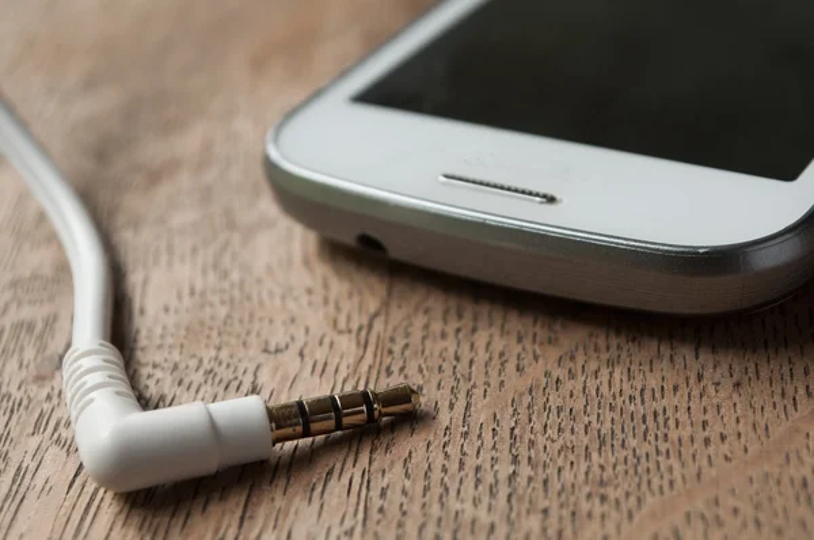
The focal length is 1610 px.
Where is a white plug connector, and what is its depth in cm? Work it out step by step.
Location: (152, 433)
Opposite edges: (68, 403), (266, 457)
Apparent span = √((266 - 68)² + (457 - 403)²) = 205 px
True span ≈ 1.8 cm
Distance = focal length · true span / apparent span = 1610 · 1.8 / 205 = 14.1 cm
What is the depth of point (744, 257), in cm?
15.0
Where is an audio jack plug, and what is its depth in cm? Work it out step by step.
Location: (339, 411)
Opposite edges: (269, 425), (419, 396)
Apparent span = √((419 - 269)² + (425 - 396)²) = 153 px
True span ≈ 1.4 cm
Distance = focal length · true span / apparent span = 1610 · 1.4 / 153 = 14.7 cm
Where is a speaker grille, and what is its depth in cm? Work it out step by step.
Location: (499, 187)
Opposite edges: (440, 175), (558, 200)
Apparent span = √((558 - 440)² + (200 - 175)²) = 121 px
True span ≈ 1.2 cm
Distance = focal length · true span / apparent span = 1610 · 1.2 / 121 = 16.0 cm
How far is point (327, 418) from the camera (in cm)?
14.8
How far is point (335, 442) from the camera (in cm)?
15.0
